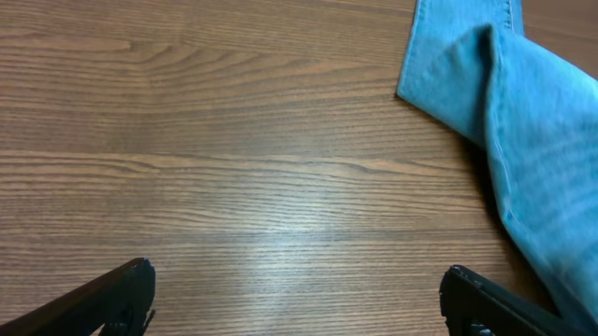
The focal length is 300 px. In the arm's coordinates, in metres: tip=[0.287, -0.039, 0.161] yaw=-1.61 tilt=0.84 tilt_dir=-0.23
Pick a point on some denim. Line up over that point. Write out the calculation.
Denim: pixel (507, 93)
Spot straight below the gripper: (256, 281)
Gap right in the image ≈ 0.237 m
Gap up in the image ≈ 0.177 m
Image right, in the arm's axes = (cos(yaw), sin(yaw)) = (cos(-1.61), sin(-1.61)) = (-0.039, -0.999)
Image up, in the arm's axes = (-sin(yaw), cos(yaw)) = (0.999, -0.039)
Move = gap right * image right + gap up * image up = 0.237 * (-0.039, -0.999) + 0.177 * (0.999, -0.039) = (0.168, -0.244) m
Target = tip + move = (0.287, -0.039) + (0.168, -0.244) = (0.455, -0.283) m
Distance to move = sqrt(0.168^2 + (-0.244)^2) = 0.296 m
Already lined up (within 0.02 m)? 0.296 >= 0.02, so no
